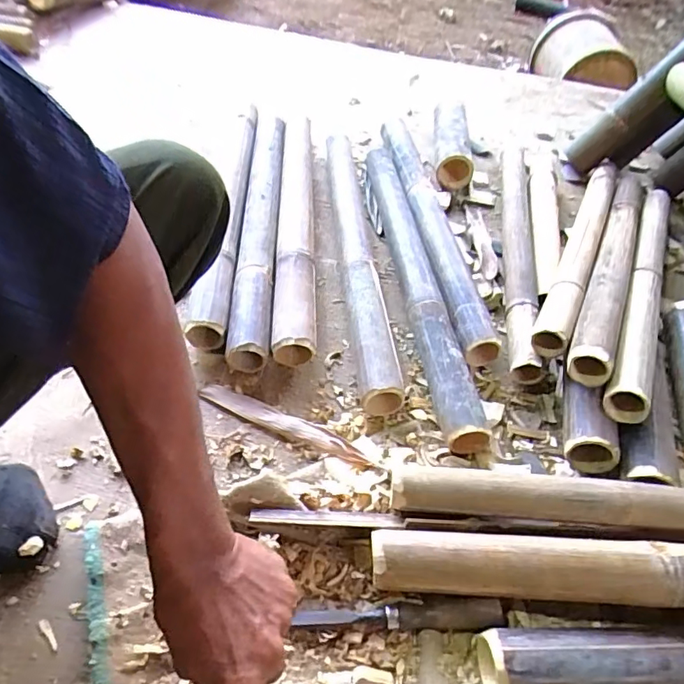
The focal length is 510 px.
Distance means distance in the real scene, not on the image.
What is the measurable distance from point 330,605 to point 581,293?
1.677 feet

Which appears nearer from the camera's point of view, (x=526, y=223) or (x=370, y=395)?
(x=370, y=395)

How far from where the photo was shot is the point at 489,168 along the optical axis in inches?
41.36

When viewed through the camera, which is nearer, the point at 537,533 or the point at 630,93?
the point at 537,533

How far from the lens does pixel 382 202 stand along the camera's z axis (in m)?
0.905

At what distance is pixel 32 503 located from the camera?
51.7cm

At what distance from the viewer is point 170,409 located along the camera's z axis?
33.6 cm

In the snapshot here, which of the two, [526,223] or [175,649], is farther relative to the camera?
[526,223]

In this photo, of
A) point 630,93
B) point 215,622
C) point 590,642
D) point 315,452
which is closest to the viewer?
point 215,622

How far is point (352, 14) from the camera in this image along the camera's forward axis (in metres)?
1.917

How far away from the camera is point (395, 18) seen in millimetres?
1987

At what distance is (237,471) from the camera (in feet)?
1.924

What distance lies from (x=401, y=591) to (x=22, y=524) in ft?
1.232

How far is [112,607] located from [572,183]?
1057mm

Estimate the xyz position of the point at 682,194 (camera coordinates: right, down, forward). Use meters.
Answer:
(0.691, -0.300, 1.037)

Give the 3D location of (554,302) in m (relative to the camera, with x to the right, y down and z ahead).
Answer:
(0.290, -0.054, 0.698)

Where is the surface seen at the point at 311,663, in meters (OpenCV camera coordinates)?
(-0.028, 0.295, 0.468)

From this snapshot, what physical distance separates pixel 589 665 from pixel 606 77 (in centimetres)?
167.5

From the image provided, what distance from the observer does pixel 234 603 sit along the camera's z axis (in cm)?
35.2

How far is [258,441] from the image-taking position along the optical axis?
0.615 m

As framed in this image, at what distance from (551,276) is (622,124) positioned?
1.589 ft

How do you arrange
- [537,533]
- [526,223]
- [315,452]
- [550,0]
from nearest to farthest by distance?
[537,533] < [315,452] < [526,223] < [550,0]

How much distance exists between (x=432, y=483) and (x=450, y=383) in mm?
143
